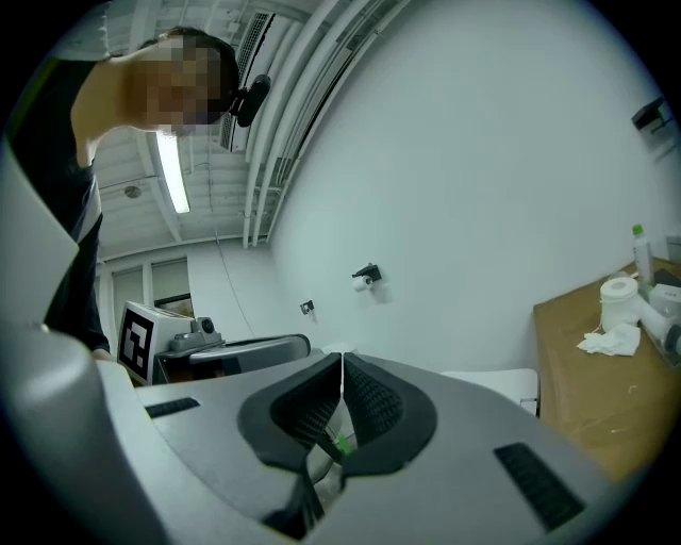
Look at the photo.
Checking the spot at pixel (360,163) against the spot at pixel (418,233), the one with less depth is the spot at pixel (418,233).
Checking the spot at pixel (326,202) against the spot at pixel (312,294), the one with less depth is the spot at pixel (326,202).
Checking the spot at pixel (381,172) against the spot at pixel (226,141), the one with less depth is the spot at pixel (381,172).
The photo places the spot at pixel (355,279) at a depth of 107 cm.
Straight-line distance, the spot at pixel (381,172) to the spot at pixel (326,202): 60 cm.
